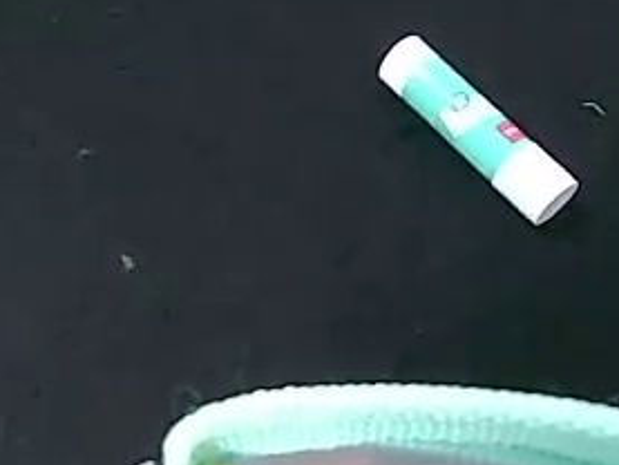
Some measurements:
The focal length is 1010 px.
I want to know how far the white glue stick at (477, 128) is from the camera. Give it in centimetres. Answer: ~30.5cm
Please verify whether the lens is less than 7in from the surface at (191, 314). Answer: no
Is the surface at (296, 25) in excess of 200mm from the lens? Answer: yes
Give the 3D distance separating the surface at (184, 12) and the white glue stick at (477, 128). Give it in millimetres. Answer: ~95mm
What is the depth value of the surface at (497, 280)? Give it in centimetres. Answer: ~29.8cm
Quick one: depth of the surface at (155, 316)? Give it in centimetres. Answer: ~28.8cm
